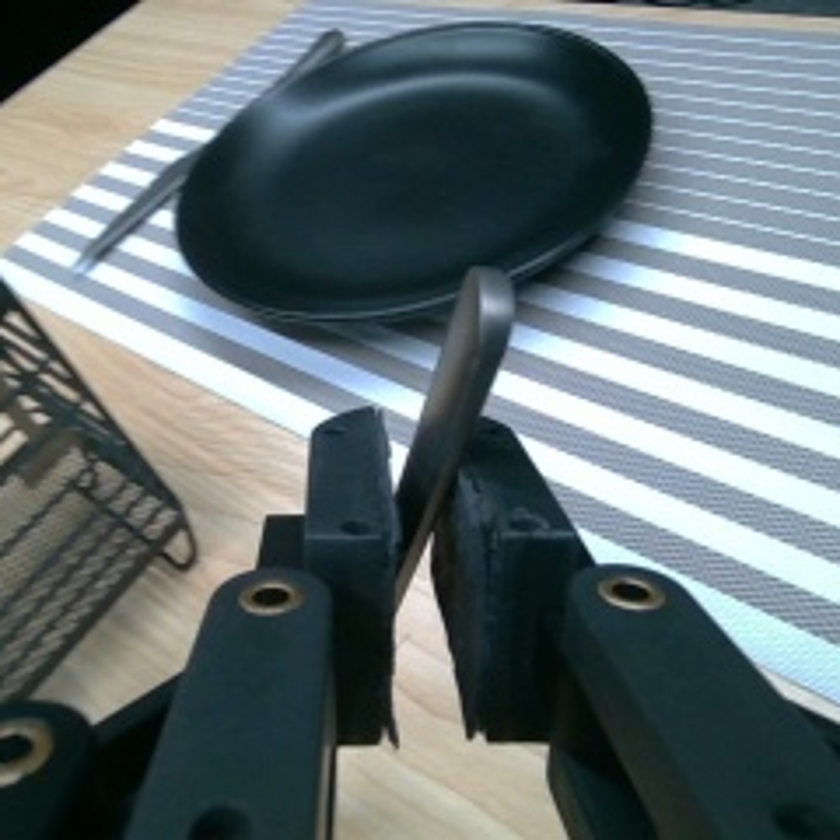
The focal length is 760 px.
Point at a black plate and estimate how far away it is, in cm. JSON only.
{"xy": [442, 159], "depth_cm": 35.4}
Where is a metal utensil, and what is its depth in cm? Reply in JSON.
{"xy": [127, 222], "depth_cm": 40.2}
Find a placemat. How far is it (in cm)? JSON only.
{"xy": [771, 379], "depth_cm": 24.7}
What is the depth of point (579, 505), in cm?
23.9
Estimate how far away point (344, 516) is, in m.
0.08
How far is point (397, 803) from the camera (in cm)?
20.1
